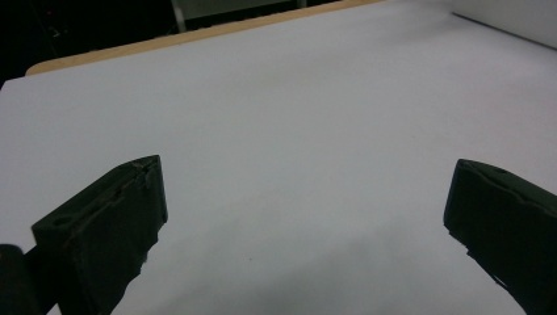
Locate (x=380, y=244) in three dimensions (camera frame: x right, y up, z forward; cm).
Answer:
(5.8, -5.0, 16.3)

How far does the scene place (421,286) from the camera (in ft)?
0.478

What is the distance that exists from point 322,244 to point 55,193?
0.187 metres

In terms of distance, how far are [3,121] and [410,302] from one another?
1.186 ft

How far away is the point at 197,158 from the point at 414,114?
7.42 inches

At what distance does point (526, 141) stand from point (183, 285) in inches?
10.51

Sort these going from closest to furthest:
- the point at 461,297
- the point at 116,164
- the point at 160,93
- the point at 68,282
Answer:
the point at 68,282
the point at 461,297
the point at 116,164
the point at 160,93

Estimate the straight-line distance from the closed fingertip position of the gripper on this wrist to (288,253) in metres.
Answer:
0.067

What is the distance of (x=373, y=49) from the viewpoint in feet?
1.145

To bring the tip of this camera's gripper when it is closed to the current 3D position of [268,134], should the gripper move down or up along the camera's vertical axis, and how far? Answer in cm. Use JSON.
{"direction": "up", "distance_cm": 2.7}

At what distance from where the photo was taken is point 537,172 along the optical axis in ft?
0.650

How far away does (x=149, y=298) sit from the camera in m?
0.146

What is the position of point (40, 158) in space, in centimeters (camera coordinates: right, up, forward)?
(-19.1, 0.0, 22.6)

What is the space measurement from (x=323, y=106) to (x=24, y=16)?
4.314 feet

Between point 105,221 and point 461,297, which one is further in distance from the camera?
point 461,297

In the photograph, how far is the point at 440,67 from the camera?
310 mm

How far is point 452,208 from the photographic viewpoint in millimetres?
88

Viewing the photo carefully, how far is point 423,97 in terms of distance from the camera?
0.882 feet

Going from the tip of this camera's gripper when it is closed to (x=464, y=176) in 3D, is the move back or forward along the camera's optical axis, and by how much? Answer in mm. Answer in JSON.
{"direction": "back", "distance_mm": 31}

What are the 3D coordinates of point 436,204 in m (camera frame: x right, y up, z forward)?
(0.101, -0.030, 0.182)

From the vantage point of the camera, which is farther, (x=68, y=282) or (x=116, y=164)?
(x=116, y=164)

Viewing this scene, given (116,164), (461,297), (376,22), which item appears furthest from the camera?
(376,22)

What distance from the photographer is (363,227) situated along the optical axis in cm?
17.2

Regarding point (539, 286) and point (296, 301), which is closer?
point (539, 286)

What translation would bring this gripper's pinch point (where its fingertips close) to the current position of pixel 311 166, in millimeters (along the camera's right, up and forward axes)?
(15, 2, 96)

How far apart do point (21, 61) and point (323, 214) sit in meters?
1.429

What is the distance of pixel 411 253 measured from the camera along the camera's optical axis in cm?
15.9
